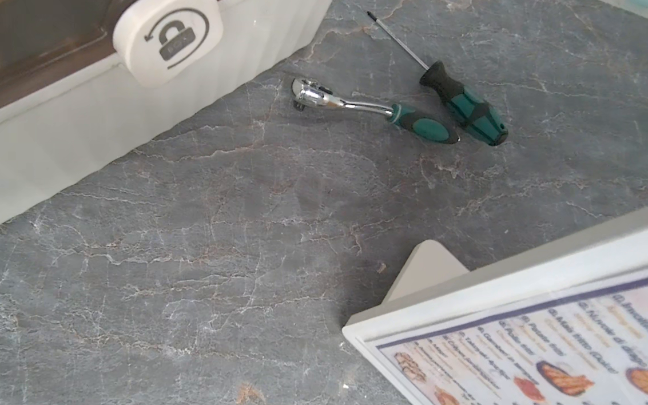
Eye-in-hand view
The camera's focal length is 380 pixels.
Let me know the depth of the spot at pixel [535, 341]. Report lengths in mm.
I'd estimate 196 millimetres.
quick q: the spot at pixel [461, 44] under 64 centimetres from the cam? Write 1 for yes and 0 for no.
1
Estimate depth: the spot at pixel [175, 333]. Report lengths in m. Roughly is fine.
I'd estimate 0.26 metres.
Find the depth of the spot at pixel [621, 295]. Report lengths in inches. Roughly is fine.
Somewhere near 6 inches.
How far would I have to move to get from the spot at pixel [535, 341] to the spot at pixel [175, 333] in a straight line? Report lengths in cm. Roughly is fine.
Estimated: 21 centimetres.
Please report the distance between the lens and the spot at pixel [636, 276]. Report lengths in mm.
I'd say 155 millimetres.
